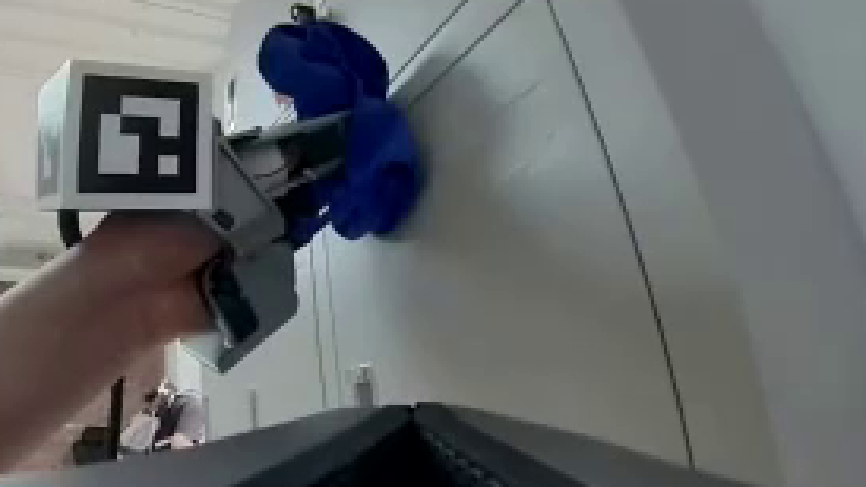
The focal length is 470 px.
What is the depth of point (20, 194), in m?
3.13
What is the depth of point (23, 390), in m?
0.17
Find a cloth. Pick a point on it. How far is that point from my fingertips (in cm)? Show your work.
Where the fingertips would meet: pixel (383, 400), depth ≈ 10.7 cm
Cloth: pixel (327, 71), depth ≈ 27.5 cm
Forward = object depth - fingertip depth = 27.5 - 10.7 = 16.8 cm
Right of the fingertips ≈ -4.4 cm
Down from the fingertips ≈ -11.5 cm
Straight-line distance = sqrt(forward^2 + right^2 + down^2) = sqrt(16.8^2 + (-4.4)^2 + (-11.5)^2) = 20.8 cm
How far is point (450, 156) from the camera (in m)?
0.26
